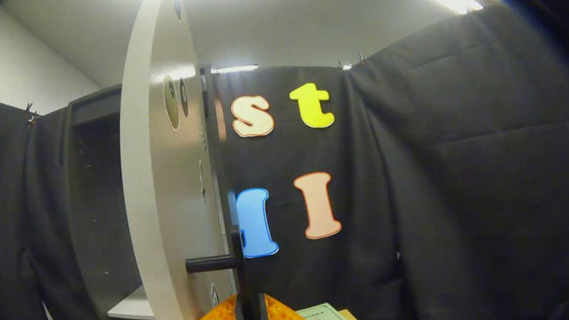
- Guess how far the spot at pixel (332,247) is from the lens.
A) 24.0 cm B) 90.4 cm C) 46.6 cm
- B
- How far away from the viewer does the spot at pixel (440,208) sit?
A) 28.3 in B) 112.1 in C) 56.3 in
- A
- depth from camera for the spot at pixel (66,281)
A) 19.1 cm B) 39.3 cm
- B
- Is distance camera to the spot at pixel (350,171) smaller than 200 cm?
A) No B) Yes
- B
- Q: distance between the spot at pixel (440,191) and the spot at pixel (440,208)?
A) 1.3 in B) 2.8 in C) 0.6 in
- B
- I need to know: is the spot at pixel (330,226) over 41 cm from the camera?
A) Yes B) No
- A
